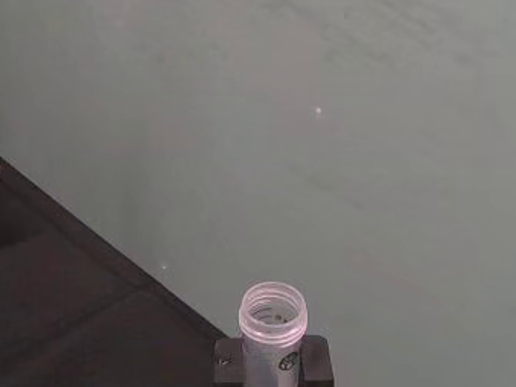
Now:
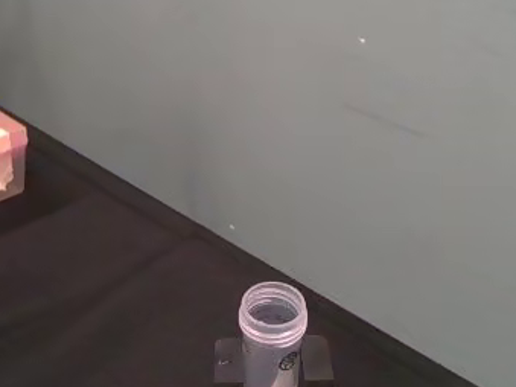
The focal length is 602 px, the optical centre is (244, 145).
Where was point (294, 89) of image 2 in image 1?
[246, 143]
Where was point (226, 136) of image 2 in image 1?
[171, 177]
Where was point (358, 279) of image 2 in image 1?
hidden
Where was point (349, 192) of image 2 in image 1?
[284, 250]
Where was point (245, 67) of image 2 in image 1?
[202, 115]
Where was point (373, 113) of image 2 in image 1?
[318, 179]
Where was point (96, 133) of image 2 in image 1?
[39, 152]
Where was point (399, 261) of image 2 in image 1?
[322, 322]
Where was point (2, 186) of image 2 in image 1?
out of view
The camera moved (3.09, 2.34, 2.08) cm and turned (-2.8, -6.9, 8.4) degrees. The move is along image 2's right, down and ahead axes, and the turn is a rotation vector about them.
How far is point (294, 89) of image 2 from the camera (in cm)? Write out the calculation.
Same point in image 1: (246, 143)
Lens distortion: small
With the camera's turn undone = (246, 143) rotated by (2.8, 6.9, -8.4) degrees = (316, 108)
Parallax in x = 316 - 294 = 22 px
Pixels from centre = 316 - 244 = 72 px
Depth = (focal length × move right - pixels from centre × move ahead) / parallax = (602 × 3.09 - 72 × 2.08) / 22 = (1860.18 - 149.76) / 22 = 1710.42 / 22 = 77.7 cm
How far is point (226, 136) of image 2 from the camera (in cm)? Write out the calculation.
Same point in image 1: (171, 177)
Lens distortion: small
With the camera's turn undone = (171, 177) rotated by (2.8, 6.9, -8.4) degrees = (247, 152)
Parallax in x = 247 - 226 = 21 px
Pixels from centre = 247 - 244 = 3 px
Depth = (focal length × move right - pixels from centre × move ahead) / parallax = (602 × 3.09 - 3 × 2.08) / 21 = (1860.18 - 6.24) / 21 = 1853.94 / 21 = 88.3 cm
